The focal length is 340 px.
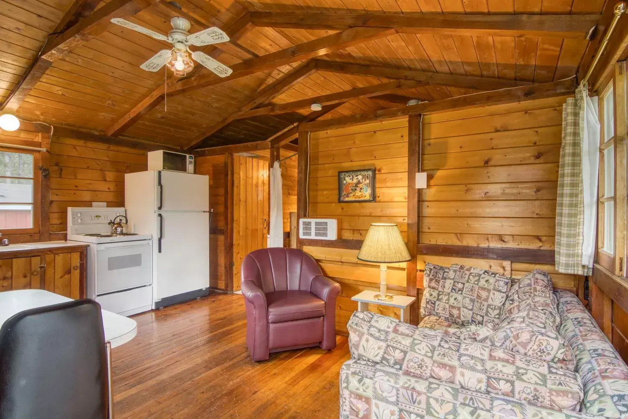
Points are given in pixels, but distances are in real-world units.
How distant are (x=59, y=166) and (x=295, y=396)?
3.91 metres

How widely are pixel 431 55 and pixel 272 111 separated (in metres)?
2.18

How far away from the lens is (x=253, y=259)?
3.42 meters

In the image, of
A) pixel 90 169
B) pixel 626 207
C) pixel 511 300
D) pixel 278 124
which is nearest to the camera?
pixel 626 207

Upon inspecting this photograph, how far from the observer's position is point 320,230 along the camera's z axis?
3787mm

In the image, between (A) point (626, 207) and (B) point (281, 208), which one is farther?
(B) point (281, 208)

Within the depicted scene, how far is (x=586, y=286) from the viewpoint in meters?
2.50

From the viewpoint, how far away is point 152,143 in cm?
512

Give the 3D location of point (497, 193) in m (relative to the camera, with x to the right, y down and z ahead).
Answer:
(1.57, -0.13, 2.92)

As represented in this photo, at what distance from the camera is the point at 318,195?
3979 millimetres

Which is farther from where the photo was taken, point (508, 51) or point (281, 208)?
point (281, 208)

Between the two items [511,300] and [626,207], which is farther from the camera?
[511,300]

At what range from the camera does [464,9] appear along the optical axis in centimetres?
204

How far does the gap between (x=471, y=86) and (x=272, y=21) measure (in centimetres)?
178

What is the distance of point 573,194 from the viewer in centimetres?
232

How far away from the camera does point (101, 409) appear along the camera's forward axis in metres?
1.19

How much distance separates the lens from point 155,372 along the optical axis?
2.68 meters

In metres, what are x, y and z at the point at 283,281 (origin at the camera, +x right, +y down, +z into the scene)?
(-0.32, 0.74, 3.50)

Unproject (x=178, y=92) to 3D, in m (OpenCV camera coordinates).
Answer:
(-1.53, -1.32, 3.85)

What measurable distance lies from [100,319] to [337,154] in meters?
3.02

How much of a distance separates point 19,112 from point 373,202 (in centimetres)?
398

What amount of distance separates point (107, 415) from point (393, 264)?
267cm

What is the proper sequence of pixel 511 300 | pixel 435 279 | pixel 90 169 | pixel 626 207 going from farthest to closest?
1. pixel 90 169
2. pixel 435 279
3. pixel 511 300
4. pixel 626 207
